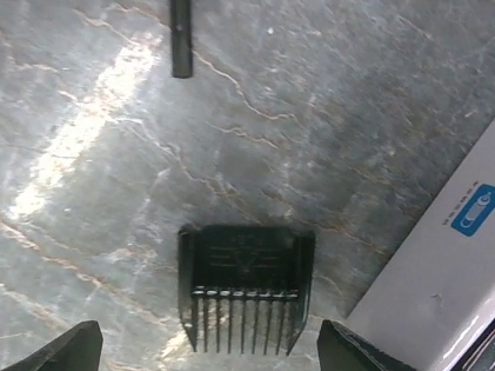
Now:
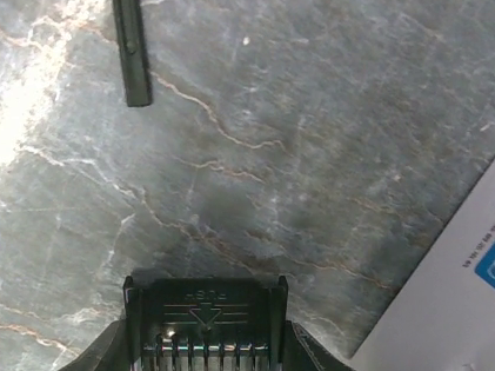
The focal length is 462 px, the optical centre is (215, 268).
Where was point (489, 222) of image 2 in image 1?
[466, 187]
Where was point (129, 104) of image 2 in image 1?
[174, 75]
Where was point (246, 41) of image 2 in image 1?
[270, 31]
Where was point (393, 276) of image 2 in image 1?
[387, 242]
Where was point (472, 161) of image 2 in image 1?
[457, 143]
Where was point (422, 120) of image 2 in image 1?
[414, 104]
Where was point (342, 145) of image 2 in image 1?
[346, 121]
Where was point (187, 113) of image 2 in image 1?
[219, 86]
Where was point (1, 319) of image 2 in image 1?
[51, 253]
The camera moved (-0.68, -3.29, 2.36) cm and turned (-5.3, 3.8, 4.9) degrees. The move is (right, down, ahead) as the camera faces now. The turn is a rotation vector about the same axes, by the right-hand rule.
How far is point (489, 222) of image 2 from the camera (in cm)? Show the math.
Same point in image 1: (466, 187)
Lens distortion: small
Without the rotation = (466, 187) rotated by (5.3, -3.8, -4.9) degrees = (423, 126)
Shift in y = 126 - 222 = -96 px
Pixels from centre = 126 - 268 = -142 px
Depth = (focal length * move down - pixels from centre * move ahead) / shift = (462 * (-3.29) - (-142) * 2.36) / (-96) = (-1519.98 - (-335.12)) / (-96) = -1184.86 / (-96) = 12.3 cm
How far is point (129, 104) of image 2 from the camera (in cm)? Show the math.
Same point in image 1: (174, 75)
Lens distortion: small
Without the rotation = (174, 75) rotated by (5.3, -3.8, -4.9) degrees = (121, 26)
Shift in y = 26 - 104 = -78 px
Pixels from centre = 26 - 268 = -242 px
Depth = (focal length * move down - pixels from centre * move ahead) / shift = (462 * (-3.29) - (-242) * 2.36) / (-78) = (-1519.98 - (-571.12)) / (-78) = -948.86 / (-78) = 12.2 cm
